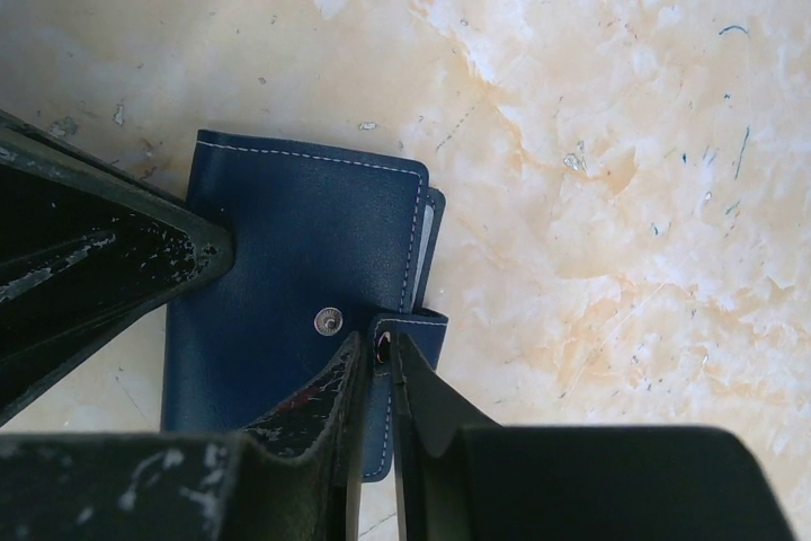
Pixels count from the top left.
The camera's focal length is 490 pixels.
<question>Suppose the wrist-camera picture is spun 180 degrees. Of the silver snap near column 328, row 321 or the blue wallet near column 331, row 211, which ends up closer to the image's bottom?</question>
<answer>the blue wallet</answer>
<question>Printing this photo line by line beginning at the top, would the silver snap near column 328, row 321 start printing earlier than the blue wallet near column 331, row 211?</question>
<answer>no</answer>
